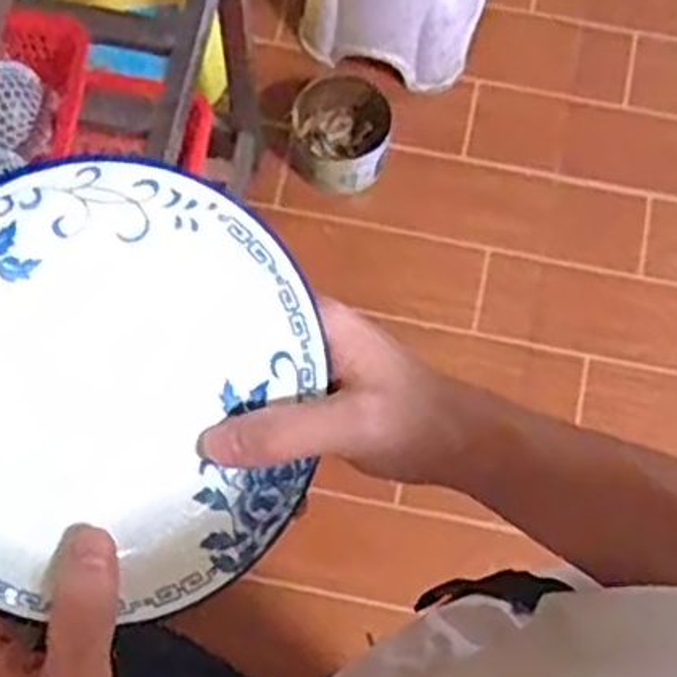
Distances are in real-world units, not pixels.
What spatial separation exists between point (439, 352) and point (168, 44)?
0.659m

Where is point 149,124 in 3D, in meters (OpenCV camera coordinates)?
(-0.194, -0.215, 1.045)

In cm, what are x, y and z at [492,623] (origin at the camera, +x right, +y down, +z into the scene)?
(8.2, 15.1, 51.7)

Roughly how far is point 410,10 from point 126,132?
0.646m

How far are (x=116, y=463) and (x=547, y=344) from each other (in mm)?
1229

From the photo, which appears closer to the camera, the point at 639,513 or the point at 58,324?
the point at 58,324

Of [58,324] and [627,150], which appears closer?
[58,324]

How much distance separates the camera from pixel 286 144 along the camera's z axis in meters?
1.565

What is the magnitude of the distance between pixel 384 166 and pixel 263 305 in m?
1.247

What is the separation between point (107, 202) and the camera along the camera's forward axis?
0.340 metres

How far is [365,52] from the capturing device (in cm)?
160.4

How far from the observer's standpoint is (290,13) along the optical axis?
166.4cm

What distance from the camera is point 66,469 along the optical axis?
1.151 ft

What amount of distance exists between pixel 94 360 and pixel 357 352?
9.8cm

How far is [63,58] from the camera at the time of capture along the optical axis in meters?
0.971

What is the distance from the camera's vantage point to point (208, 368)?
14.64 inches

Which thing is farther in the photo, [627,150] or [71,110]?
[627,150]

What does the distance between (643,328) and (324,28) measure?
2.216 ft

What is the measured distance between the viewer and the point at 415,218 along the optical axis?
5.351 ft

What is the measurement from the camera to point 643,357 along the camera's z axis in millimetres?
1512

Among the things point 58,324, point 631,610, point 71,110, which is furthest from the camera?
point 71,110

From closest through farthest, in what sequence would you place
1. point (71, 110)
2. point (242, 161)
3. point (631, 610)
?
1. point (631, 610)
2. point (71, 110)
3. point (242, 161)

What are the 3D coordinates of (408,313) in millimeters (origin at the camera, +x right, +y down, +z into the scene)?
(107, -36, 1552)
